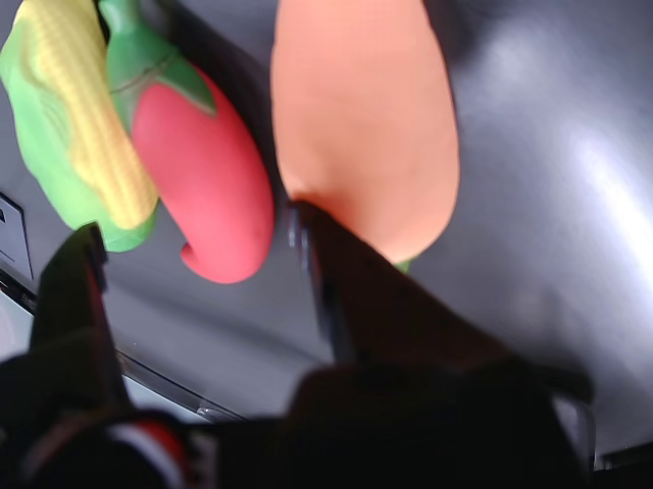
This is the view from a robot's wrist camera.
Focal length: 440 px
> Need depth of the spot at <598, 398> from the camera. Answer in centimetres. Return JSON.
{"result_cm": 23.6}
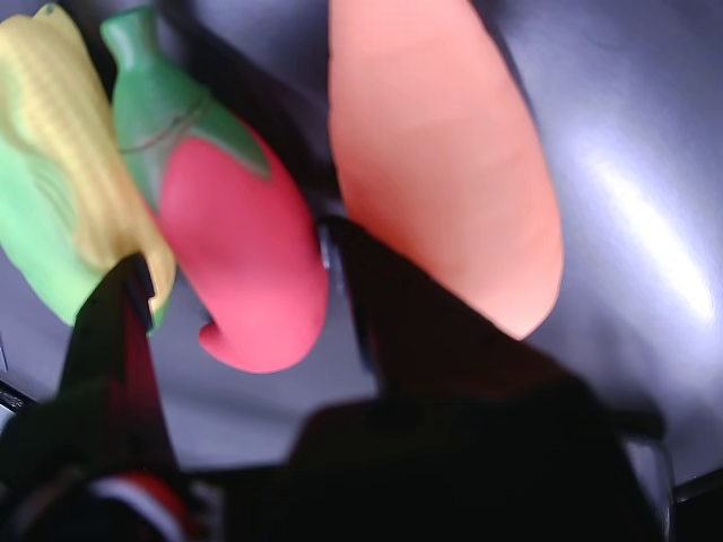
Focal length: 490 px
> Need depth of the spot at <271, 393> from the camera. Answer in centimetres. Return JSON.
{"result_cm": 21.8}
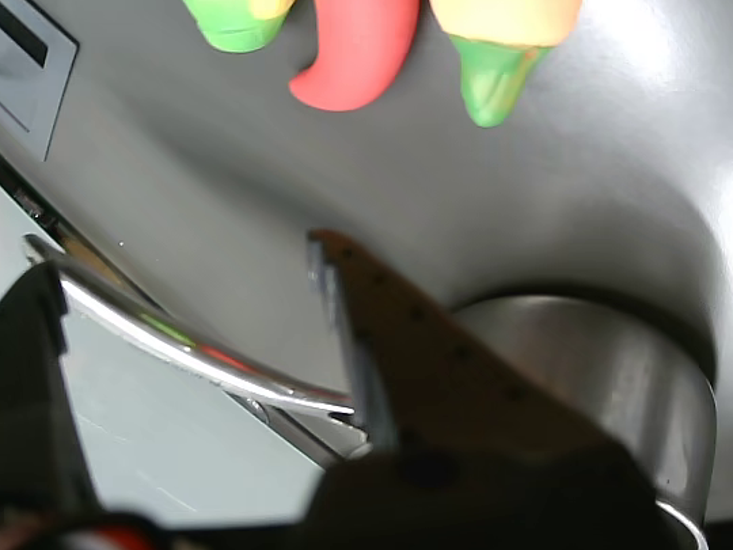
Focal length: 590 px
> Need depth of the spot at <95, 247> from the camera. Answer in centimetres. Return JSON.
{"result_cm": 48.2}
